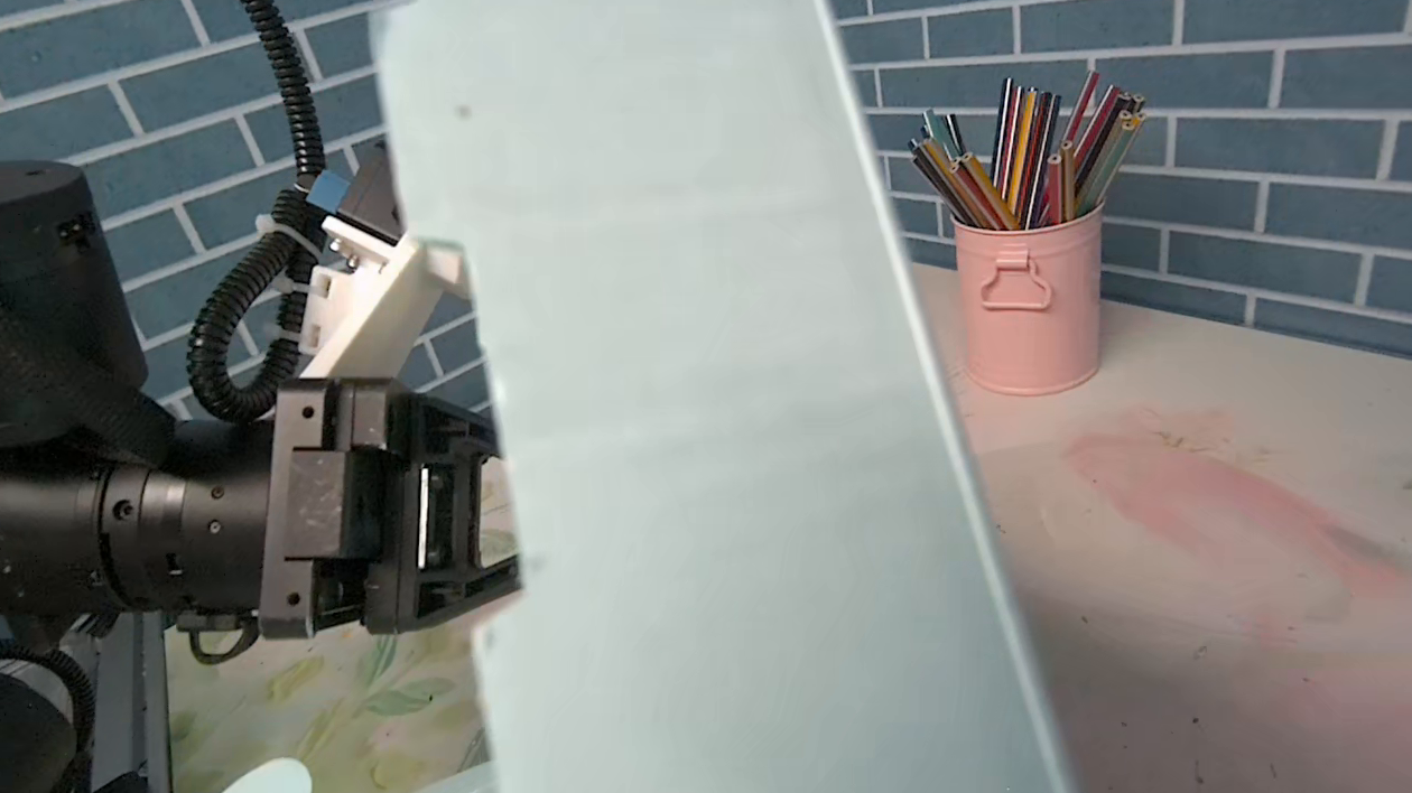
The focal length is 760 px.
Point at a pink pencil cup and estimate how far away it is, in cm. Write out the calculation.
Position in the image: (1030, 278)
Edge pixels: (1028, 230), (1044, 393)
Size in pixels = √((1044 − 1028)² + (393 − 230)²) = 164 px
Actual size ≈ 11.2 cm
Depth = focal length × actual size ÷ size in pixels = 760 × 11.2 ÷ 164 = 51.9 cm
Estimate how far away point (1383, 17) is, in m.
0.447
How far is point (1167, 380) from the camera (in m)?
0.518
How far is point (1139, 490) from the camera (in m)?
0.441
